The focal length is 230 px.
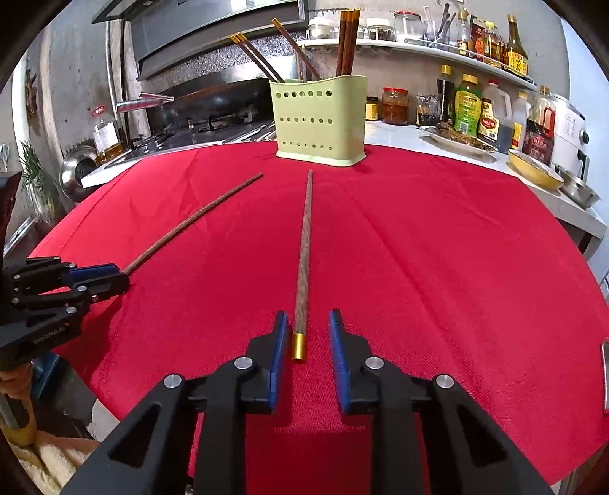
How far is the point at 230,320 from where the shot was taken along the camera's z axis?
0.451 ft

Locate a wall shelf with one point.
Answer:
(438,51)

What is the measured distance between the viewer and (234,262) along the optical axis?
176mm

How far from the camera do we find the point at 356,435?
0.09m

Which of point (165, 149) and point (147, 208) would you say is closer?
point (147, 208)

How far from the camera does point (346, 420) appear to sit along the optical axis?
9.1cm

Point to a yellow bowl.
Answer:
(533,168)

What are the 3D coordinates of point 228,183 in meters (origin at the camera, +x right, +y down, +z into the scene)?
(-0.107, -0.105, 0.295)

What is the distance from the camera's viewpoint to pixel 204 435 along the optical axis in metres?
0.04

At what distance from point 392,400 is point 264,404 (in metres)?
0.04

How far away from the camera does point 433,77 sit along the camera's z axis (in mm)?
528

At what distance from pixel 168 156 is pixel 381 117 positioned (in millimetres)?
683

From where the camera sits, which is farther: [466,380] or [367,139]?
[367,139]

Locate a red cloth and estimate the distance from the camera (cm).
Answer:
(438, 248), 17.7 cm

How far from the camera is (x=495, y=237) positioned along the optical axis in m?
0.18

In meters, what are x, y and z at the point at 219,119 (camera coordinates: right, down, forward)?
(-0.277, -0.447, 0.611)

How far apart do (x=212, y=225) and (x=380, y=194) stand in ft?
0.60

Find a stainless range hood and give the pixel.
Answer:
(198,42)

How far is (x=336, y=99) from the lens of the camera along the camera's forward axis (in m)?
0.25

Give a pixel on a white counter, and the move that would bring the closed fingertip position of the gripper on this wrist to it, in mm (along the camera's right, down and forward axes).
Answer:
(419, 135), offset (307, -380, 397)

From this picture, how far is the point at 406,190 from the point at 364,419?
246mm

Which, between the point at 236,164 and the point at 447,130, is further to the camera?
the point at 447,130
